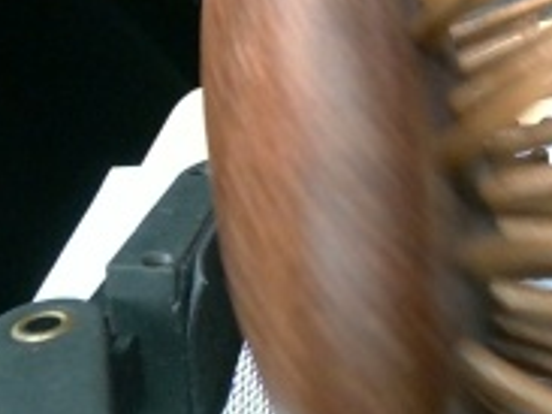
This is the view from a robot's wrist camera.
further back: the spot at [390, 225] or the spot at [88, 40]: the spot at [88, 40]
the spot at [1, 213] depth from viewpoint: 1.28 meters
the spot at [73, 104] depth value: 1.38 meters
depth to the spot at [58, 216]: 1.36 meters
